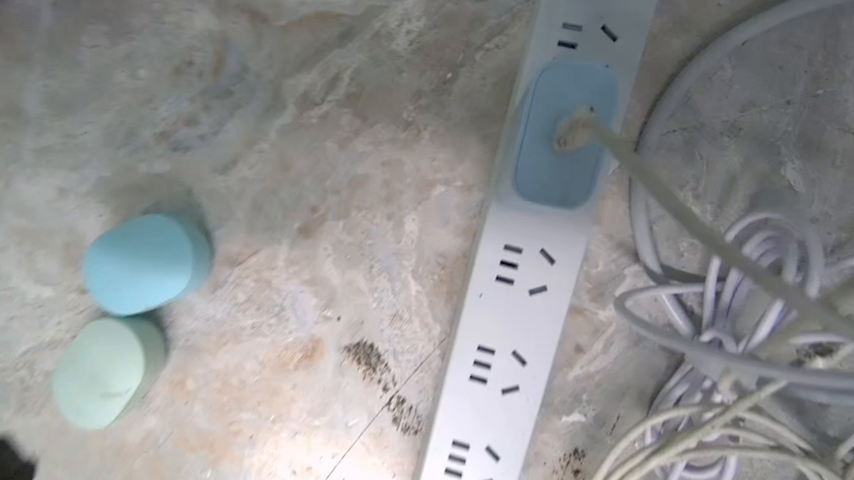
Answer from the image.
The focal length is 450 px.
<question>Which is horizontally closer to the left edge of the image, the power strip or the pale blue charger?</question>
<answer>the pale blue charger</answer>
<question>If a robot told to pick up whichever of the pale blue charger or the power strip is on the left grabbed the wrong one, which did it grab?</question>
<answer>the power strip</answer>
